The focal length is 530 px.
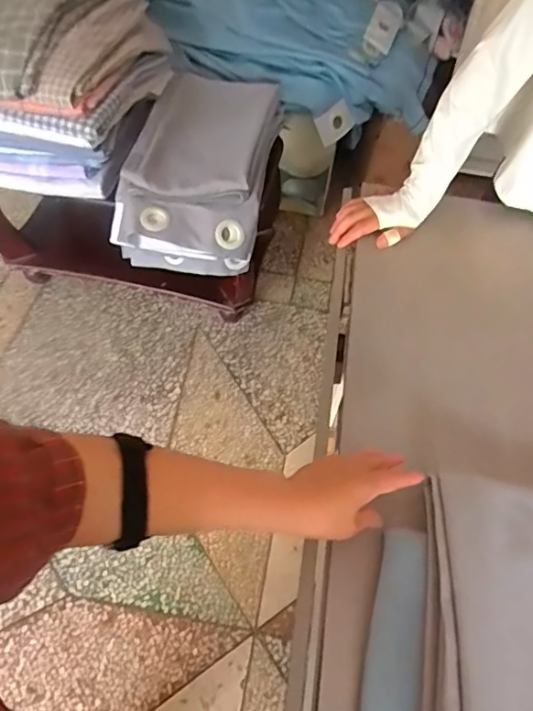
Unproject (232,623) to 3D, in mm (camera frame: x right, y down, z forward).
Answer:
(-83, 648, 1271)

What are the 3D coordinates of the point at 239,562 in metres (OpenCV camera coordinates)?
(-0.070, 0.533, 1.357)

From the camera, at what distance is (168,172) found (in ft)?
4.549

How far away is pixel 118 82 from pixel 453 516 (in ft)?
4.032

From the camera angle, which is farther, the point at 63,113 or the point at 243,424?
the point at 243,424

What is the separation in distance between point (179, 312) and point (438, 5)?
1.605 metres

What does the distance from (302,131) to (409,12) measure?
2.291 feet

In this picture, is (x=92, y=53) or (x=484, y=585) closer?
(x=484, y=585)

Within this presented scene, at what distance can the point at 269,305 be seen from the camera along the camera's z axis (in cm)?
191.5

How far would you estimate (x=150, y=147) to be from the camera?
136.8 cm

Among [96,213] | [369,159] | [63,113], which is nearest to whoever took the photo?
[63,113]

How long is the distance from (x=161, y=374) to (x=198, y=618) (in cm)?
73.4

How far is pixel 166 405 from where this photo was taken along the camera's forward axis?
1617 millimetres

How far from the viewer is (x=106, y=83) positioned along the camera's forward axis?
4.000 ft

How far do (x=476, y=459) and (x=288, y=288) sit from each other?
1.367 meters

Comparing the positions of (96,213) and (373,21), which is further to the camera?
(373,21)

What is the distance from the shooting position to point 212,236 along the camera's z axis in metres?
1.306

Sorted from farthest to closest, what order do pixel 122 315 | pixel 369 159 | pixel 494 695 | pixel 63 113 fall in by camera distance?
pixel 369 159
pixel 122 315
pixel 63 113
pixel 494 695

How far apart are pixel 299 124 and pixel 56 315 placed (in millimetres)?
1087

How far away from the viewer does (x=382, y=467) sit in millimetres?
549

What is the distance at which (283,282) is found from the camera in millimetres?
1994

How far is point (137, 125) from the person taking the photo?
1579 mm

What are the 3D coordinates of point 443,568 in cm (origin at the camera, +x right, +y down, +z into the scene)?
(18.0, 21.6, 53.4)
